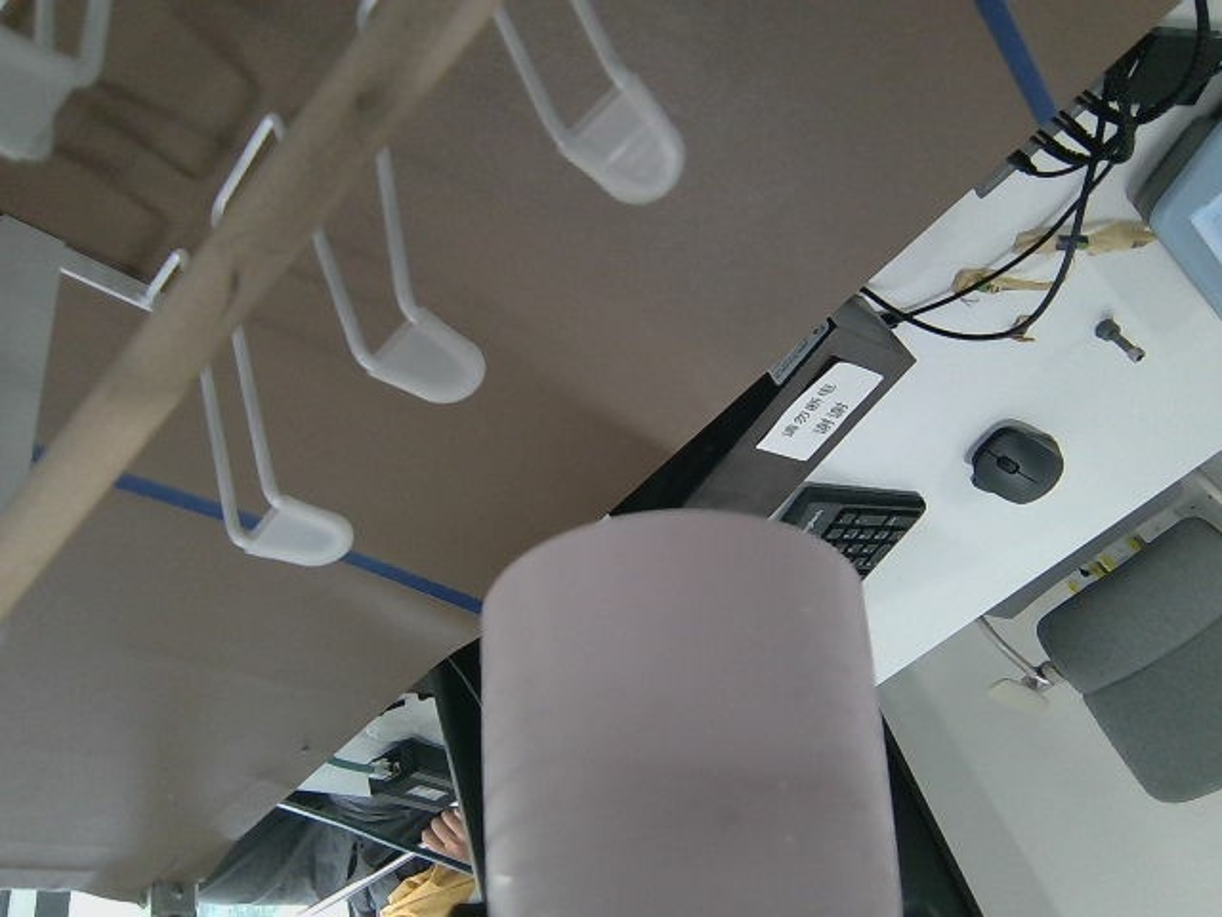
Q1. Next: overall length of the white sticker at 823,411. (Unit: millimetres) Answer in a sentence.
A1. Measured end to end, the white sticker at 823,411 is approximately 78 millimetres.

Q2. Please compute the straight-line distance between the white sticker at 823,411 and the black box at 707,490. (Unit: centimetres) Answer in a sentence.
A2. The distance separating the white sticker at 823,411 and the black box at 707,490 is roughly 9.2 centimetres.

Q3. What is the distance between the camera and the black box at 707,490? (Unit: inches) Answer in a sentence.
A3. Relative to the camera, the black box at 707,490 sits at a depth of 23.4 inches.

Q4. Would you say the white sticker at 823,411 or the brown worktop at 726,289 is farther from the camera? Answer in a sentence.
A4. Between the white sticker at 823,411 and the brown worktop at 726,289, the greater distance from the camera belongs to the white sticker.

